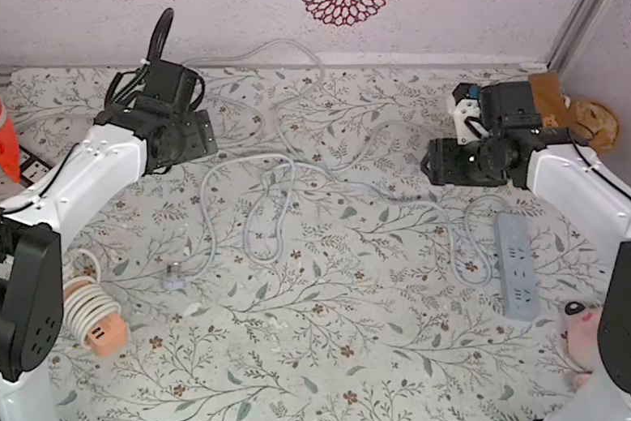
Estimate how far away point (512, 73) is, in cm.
124.6
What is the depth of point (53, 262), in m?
0.503
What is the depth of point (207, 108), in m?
1.181
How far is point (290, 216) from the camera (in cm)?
102.3
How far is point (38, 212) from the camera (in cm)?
52.7
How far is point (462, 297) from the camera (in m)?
0.929
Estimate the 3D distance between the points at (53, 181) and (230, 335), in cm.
45.1
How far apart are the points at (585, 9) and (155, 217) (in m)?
0.890
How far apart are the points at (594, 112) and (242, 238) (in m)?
0.641
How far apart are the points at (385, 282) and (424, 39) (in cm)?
53.9
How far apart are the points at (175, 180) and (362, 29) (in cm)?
49.3
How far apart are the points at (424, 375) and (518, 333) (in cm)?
16.1
